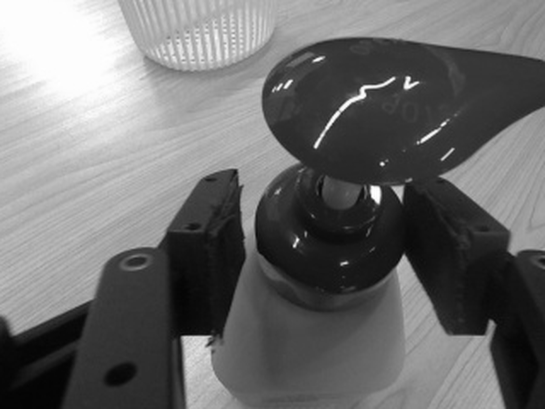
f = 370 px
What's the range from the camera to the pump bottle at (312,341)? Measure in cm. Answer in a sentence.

From the lens, the pump bottle at (312,341) is about 10.9 cm away.

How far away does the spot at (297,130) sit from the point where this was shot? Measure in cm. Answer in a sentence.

The estimated depth of the spot at (297,130) from the camera is 6.4 cm.

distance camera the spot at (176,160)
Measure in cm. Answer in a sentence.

Measured from the camera, the spot at (176,160) is 26.2 cm away.

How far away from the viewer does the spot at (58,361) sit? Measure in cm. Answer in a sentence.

The spot at (58,361) sits 6.6 cm from the camera.

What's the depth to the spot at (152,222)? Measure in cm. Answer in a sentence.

The spot at (152,222) is at a depth of 23.6 cm.

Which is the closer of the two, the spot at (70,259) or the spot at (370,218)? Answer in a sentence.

Out of the spot at (70,259) and the spot at (370,218), closest to the camera is the spot at (370,218).

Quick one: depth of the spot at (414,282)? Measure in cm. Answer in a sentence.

Looking through the camera, the spot at (414,282) is about 21.4 cm away.

